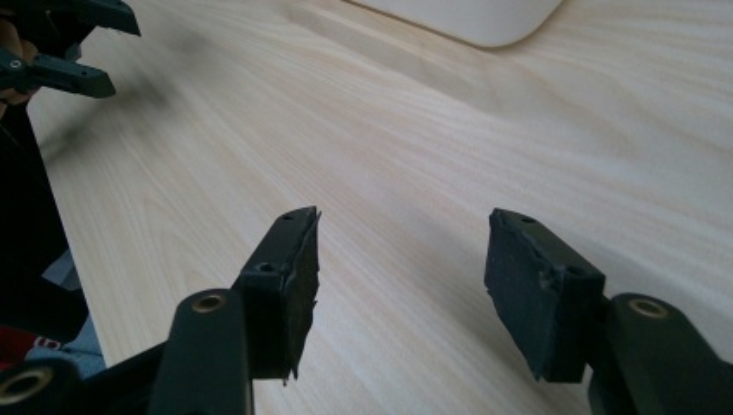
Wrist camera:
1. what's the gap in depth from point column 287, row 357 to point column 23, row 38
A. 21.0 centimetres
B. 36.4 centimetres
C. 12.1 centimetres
A
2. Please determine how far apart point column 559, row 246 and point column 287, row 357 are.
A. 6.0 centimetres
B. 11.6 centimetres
A
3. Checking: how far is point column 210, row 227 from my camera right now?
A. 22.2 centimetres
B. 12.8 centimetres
A
